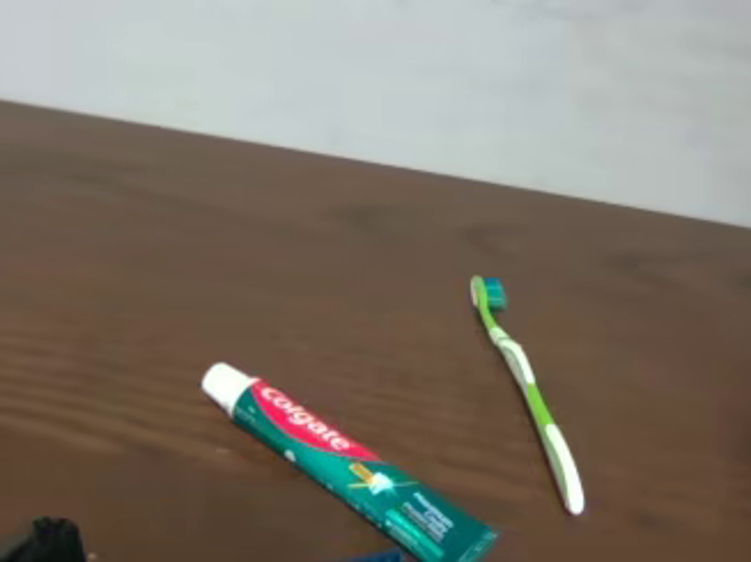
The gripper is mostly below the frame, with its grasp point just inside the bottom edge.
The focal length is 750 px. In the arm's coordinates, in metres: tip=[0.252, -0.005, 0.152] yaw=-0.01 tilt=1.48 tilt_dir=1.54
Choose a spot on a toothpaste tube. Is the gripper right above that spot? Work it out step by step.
Toothpaste tube: pixel (446, 537)
Where the gripper would land: below the image
Error right in the image ≈ 0.038 m
Error up in the image ≈ 0.133 m
Image right, in the arm's axes = (cos(yaw), sin(yaw)) = (cos(-0.01), sin(-0.01)) = (1.000, -0.010)
Image up, in the arm's axes = (-sin(yaw), cos(yaw)) = (0.010, 1.000)
Move = error right × image right + error up × image up = 0.038 × (1.000, -0.010) + 0.133 × (0.010, 1.000) = (0.039, 0.133) m
New position = tip + move = (0.252, -0.005) + (0.039, 0.133) = (0.291, 0.128) m
Length of the move = √(0.039² + 0.133²) = 0.139 m
Lined up (within 0.02 m)? 0.139 ≥ 0.02, so no
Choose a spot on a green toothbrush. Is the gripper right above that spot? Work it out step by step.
Green toothbrush: pixel (488, 294)
Where the gripper would land: below the image
Error right in the image ≈ 0.067 m
Error up in the image ≈ 0.317 m
Image right, in the arm's axes = (cos(yaw), sin(yaw)) = (cos(-0.01), sin(-0.01)) = (1.000, -0.010)
Image up, in the arm's axes = (-sin(yaw), cos(yaw)) = (0.010, 1.000)
Move = error right × image right + error up × image up = 0.067 × (1.000, -0.010) + 0.317 × (0.010, 1.000) = (0.070, 0.316) m
New position = tip + move = (0.252, -0.005) + (0.070, 0.316) = (0.322, 0.311) m
Length of the move = √(0.070² + 0.316²) = 0.324 m
Lined up (within 0.02 m)? 0.324 ≥ 0.02, so no
